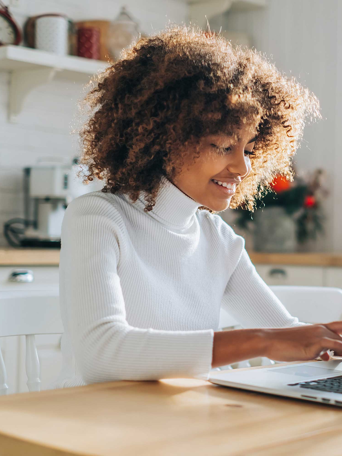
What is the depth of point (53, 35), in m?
2.719
